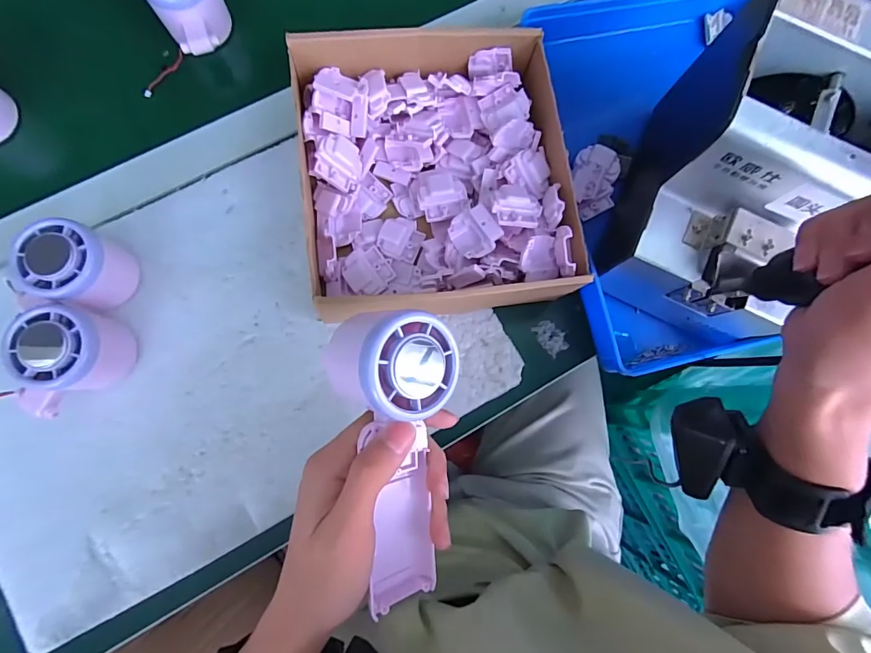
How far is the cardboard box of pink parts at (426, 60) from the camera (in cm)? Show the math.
Edges: (300, 180), (572, 180)
True size ≈ 21.4 cm
Size in pixels = 572 - 300 = 272 px
Focal length ≈ 440 px
Distance from the camera = focal length · true size / size in pixels = 440 · 21.4 / 272 = 34.6 cm
